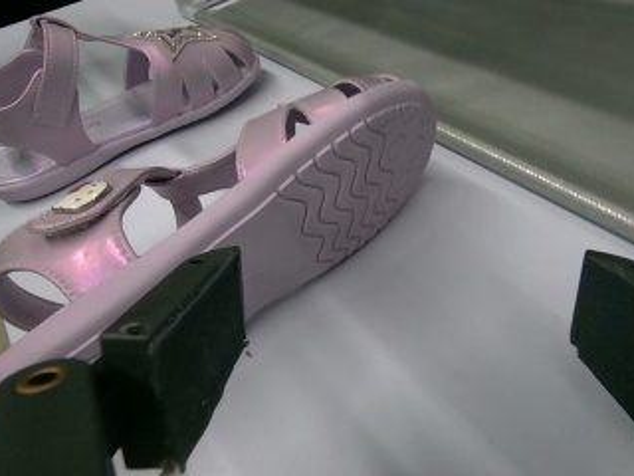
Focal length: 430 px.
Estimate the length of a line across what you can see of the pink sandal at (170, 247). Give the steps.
True size ≈ 16.8 cm
Edge pixels: (3, 314), (433, 144)
Apparent size = √((433 − 3)² + (314 − 144)²) = 462 px
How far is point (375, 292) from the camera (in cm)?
17.4
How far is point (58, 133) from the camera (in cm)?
23.4
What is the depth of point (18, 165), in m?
0.257
